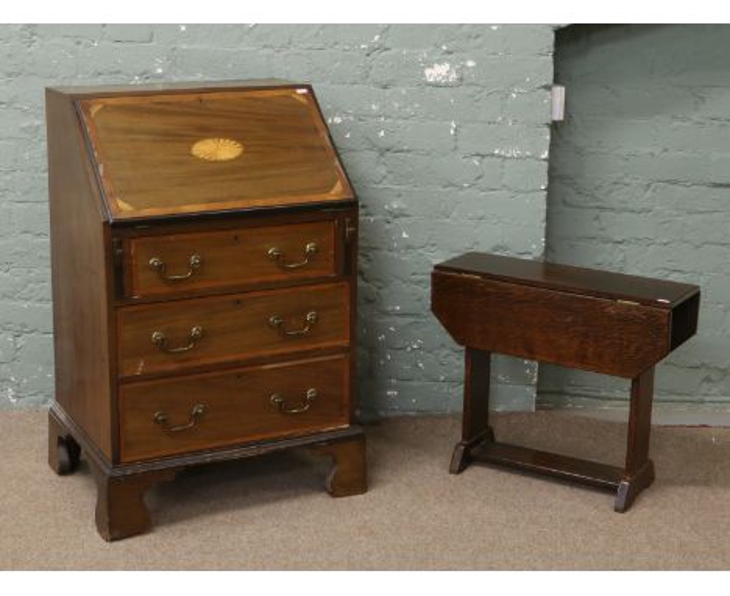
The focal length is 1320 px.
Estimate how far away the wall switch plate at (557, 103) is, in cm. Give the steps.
Edges: (558, 84), (558, 122)
Real span ~ 11.7 cm
Span in the image = 122 - 84 = 38 px
Distance from the camera = focal length * real span / span in the image = 1320 * 11.7 / 38 = 406.4 cm
